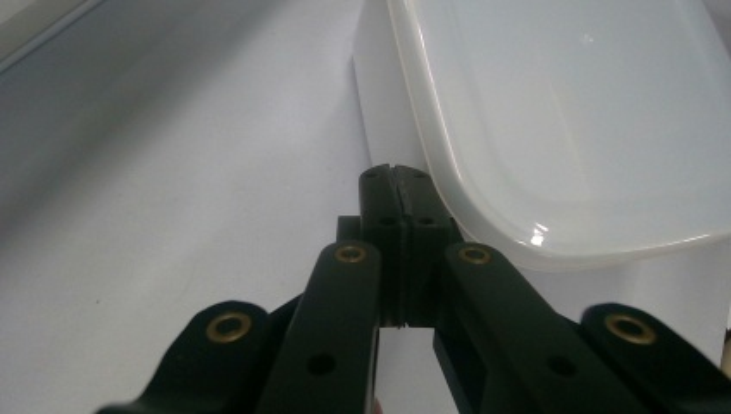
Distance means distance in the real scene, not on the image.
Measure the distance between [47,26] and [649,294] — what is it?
0.880 feet

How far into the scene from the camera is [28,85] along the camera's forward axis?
0.127 m

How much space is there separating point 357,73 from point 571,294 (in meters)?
0.135

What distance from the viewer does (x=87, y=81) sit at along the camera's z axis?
0.435 ft

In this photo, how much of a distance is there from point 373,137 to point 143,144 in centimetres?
8.5

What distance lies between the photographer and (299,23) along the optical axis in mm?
164

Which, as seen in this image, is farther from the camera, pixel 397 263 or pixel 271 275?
pixel 271 275

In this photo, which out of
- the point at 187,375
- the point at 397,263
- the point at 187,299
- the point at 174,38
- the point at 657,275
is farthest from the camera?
the point at 657,275

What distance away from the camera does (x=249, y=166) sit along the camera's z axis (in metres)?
0.140

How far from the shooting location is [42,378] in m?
0.106

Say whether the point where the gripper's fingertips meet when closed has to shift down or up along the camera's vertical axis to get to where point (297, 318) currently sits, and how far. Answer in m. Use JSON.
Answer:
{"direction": "down", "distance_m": 0.023}

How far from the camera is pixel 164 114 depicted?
0.137 meters

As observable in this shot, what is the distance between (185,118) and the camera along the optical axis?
5.45 inches

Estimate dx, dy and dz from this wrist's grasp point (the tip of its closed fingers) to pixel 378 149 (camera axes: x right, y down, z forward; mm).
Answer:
(1, -19, 45)

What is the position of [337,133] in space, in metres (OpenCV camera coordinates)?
(-0.012, -0.030, 0.154)

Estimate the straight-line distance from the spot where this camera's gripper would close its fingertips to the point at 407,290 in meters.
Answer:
0.032

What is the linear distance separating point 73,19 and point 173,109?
0.047m

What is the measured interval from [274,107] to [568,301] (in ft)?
0.486

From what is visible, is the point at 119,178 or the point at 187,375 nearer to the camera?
the point at 187,375

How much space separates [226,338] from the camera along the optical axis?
5.9 centimetres

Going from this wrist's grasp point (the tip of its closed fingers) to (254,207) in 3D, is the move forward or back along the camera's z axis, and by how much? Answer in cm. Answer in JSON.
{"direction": "forward", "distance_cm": 2.8}

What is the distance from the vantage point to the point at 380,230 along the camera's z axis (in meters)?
0.086

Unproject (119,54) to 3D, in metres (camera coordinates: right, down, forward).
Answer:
(-0.092, -0.057, 0.139)

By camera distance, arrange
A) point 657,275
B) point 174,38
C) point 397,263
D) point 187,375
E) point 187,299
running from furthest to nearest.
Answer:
1. point 657,275
2. point 174,38
3. point 187,299
4. point 397,263
5. point 187,375

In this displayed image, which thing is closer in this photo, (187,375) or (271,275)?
(187,375)

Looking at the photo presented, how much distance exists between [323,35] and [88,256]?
12.5 cm

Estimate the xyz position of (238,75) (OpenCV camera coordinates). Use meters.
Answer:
(-0.051, -0.053, 0.149)
